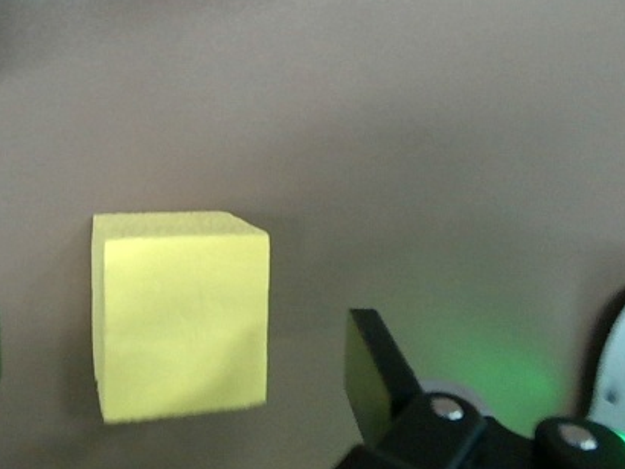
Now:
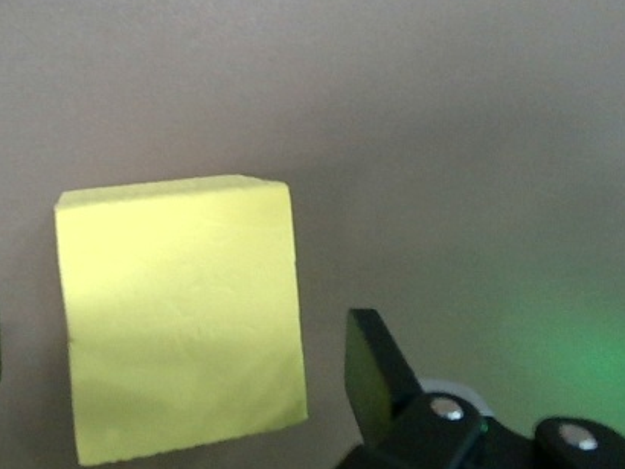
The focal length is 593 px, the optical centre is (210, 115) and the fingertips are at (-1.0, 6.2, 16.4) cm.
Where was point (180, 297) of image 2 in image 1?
[184, 308]
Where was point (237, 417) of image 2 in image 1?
[216, 397]
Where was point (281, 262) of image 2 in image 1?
[258, 289]
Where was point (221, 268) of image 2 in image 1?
[215, 290]
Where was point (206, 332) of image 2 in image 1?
[200, 335]
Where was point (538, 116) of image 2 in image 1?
[463, 184]
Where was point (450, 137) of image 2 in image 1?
[393, 195]
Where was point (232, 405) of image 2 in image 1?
[214, 388]
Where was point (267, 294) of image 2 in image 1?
[246, 311]
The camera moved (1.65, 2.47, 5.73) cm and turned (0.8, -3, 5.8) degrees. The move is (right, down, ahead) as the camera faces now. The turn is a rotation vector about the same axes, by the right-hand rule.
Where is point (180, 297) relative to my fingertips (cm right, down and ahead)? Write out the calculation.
In image 1: (184, 308)
Lens distortion: small
Without the rotation = (184, 308) rotated by (-0.8, 3, -5.8) degrees = (235, 317)
Shift in x = 235 - 180 = 55 px
Pixels from centre = 235 - 210 = 25 px
Depth = (focal length * move right - pixels from centre * move ahead) / shift = (593 * 1.65 - 25 * 5.73) / 55 = (978.45 - 143.25) / 55 = 835.2 / 55 = 15.2 cm
Right of the camera = (x - centre x) * depth / focal length = (180 - 210) * 15.2 / 593 = -0.8 cm
Down from the camera = (y - centre y) * depth / focal length = (297 - 115) * 15.2 / 593 = 4.7 cm
From the fingertips = (right, down, depth) - fingertips = (-0.8, 4.7, 15.2) - (-1.0, 6.2, 16.4) = (0.2, -1.5, -1.2) cm
Between the fingers? maybe
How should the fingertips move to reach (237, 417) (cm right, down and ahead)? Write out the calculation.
In image 1: (216, 397)
Lens distortion: small
Without the rotation = (216, 397) rotated by (-0.8, 3, -5.8) degrees = (276, 404)
Shift in x = 276 - 237 = 39 px
Pixels from centre = 276 - 210 = 66 px
Depth = (focal length * move right - pixels from centre * move ahead) / shift = (593 * 1.65 - 66 * 5.73) / 39 = (978.45 - 378.18) / 39 = 600.27 / 39 = 15.4 cm
Right of the camera = (x - centre x) * depth / focal length = (237 - 210) * 15.4 / 593 = 0.7 cm
Down from the camera = (y - centre y) * depth / focal length = (417 - 115) * 15.4 / 593 = 7.8 cm
From the fingertips = (right, down, depth) - fingertips = (0.7, 7.8, 15.4) - (-1.0, 6.2, 16.4) = (1.7, 1.6, -1.0) cm
Between the fingers? maybe
